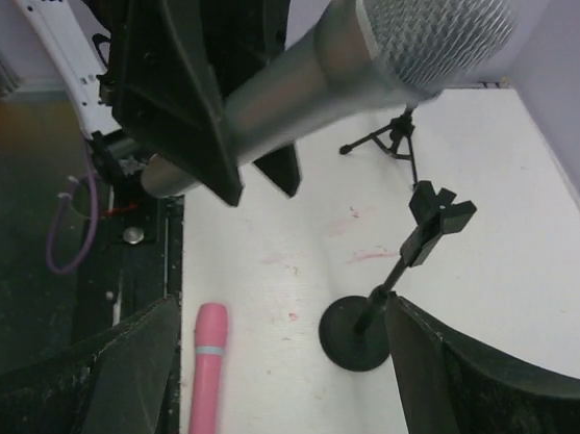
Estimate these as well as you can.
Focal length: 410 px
The Euclidean distance from the gripper fingertips to the silver-grey mic near x=373, y=54 is 0.087m.
In the pointing direction, the distance still to close between the jaws and the round-base stand near x=352, y=351 is 0.177m.
Measured against the claw, the pink microphone near x=210, y=333 lies left.
Only counting the approach direction, the pink microphone near x=210, y=333 is forward of the fingertip plane by 0.181m.
In the left-right direction, the round-base stand near x=352, y=351 is displaced from the claw by 0.082m right.
